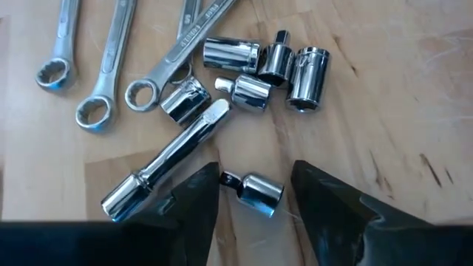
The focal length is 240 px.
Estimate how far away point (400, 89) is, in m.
0.106
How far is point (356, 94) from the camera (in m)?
0.108
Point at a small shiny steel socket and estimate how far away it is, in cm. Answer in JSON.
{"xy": [260, 191], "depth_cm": 9.5}
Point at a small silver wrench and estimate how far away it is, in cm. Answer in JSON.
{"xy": [56, 76], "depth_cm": 12.5}
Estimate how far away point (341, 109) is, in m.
0.107
